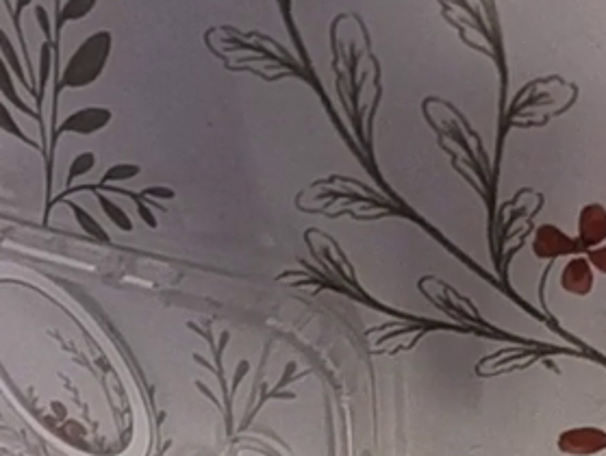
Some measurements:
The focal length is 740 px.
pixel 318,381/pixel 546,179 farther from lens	pixel 318,381
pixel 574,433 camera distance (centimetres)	10.3
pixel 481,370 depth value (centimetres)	10.5
